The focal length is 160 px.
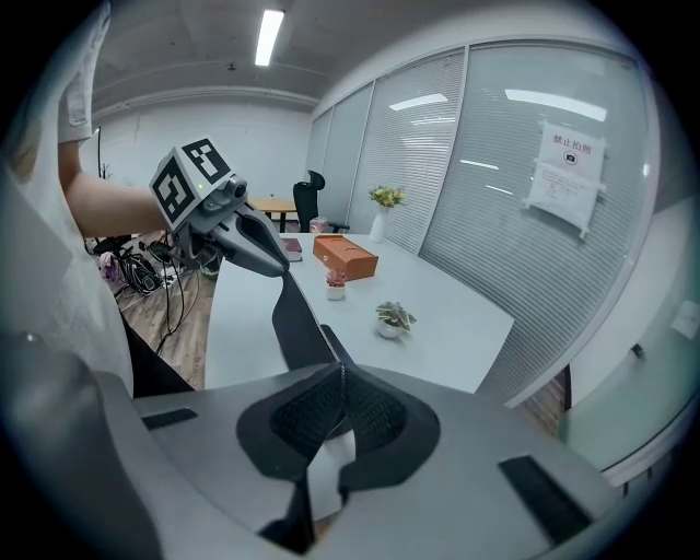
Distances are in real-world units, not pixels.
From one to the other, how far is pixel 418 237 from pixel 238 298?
113.1 cm

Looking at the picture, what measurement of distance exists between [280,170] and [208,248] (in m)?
3.57

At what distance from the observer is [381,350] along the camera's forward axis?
329 millimetres

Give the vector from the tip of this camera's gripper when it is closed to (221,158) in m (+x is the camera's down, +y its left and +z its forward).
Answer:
(-0.199, 0.140, 0.032)

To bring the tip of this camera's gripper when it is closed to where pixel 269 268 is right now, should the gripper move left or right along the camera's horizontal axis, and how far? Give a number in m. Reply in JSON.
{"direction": "left", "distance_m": 0.089}

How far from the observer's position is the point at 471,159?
0.69 meters

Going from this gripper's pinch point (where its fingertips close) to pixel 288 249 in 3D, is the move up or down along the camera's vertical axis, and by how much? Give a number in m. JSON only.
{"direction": "up", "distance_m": 0.168}

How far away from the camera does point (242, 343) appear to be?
0.27 m

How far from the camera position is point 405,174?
3.628ft

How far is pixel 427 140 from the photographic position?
883mm

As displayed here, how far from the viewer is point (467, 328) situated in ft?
1.43

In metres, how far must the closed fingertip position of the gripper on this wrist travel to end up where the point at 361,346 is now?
0.24

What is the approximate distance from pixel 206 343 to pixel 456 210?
188.6cm

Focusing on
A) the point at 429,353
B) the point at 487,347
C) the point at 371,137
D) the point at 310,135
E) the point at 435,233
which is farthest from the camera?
the point at 310,135

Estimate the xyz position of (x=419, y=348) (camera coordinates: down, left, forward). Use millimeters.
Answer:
(154, -168, 349)

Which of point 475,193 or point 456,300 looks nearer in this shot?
point 456,300

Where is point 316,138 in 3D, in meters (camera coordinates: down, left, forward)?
(-2.560, 0.534, 2.369)

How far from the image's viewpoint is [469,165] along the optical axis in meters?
0.71

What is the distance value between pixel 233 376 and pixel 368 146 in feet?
6.47

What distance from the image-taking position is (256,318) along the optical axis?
33.5 cm

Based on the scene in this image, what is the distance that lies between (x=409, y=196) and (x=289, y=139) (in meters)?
3.02

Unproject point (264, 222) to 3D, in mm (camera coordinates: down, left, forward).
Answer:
(-85, 118, 214)

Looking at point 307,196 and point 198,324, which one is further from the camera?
point 307,196

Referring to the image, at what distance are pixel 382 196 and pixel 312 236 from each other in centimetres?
46.2

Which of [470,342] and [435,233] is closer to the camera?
[470,342]

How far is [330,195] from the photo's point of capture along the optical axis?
7.095 feet

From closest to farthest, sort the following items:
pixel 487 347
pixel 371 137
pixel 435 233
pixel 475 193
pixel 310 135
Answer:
1. pixel 487 347
2. pixel 475 193
3. pixel 435 233
4. pixel 371 137
5. pixel 310 135
